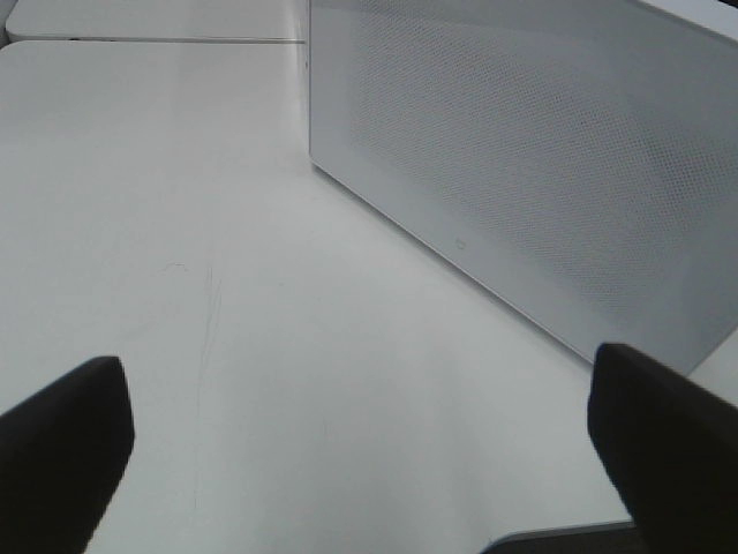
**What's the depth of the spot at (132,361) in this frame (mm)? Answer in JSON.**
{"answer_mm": 413}

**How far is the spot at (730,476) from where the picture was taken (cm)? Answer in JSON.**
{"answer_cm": 8.1}

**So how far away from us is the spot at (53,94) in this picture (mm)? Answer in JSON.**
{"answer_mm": 617}

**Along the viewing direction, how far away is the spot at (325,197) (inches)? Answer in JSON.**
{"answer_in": 21.2}

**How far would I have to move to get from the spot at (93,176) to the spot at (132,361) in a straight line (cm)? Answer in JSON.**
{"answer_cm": 21.3}

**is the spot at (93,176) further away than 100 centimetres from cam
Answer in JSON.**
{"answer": false}

